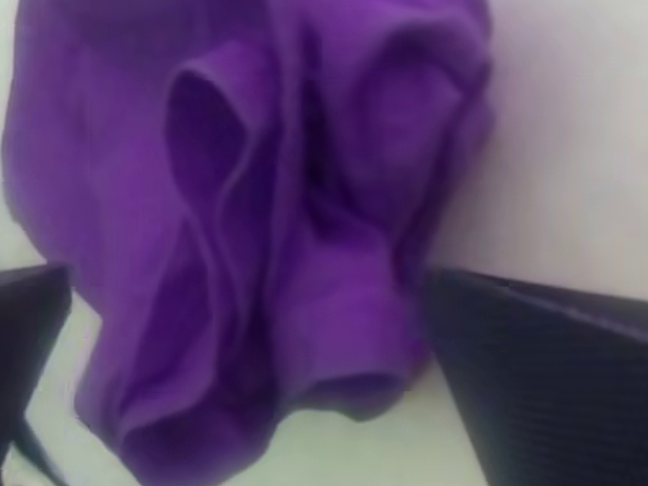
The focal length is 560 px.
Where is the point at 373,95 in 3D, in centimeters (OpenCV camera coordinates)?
(1.0, -2.8, 10.7)

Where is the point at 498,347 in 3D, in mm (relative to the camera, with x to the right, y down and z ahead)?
(27, 17, 83)

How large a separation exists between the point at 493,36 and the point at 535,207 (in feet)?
0.168

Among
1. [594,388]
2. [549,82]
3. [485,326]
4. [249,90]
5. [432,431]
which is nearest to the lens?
[594,388]

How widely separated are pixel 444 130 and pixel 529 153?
55 mm

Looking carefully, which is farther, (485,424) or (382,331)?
(382,331)

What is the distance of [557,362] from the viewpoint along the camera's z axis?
6.9cm

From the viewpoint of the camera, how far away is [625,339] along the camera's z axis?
0.056 meters

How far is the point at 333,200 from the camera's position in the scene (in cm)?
12.2

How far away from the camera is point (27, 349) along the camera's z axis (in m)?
0.085

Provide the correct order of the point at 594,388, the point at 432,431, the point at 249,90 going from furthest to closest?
the point at 432,431
the point at 249,90
the point at 594,388

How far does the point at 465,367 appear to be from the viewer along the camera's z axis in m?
0.095

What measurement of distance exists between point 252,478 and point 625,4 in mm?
261

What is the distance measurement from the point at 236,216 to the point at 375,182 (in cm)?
3.0

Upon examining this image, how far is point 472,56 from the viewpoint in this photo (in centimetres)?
10.3

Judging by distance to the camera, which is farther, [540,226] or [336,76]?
[540,226]

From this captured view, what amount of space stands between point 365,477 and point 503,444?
0.149 meters

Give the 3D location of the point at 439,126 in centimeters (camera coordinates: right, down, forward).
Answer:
(2.3, -2.3, 11.0)

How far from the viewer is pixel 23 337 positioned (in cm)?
8.4

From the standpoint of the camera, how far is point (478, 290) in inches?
3.47

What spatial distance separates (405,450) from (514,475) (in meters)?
0.129

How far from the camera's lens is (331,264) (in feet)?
0.391
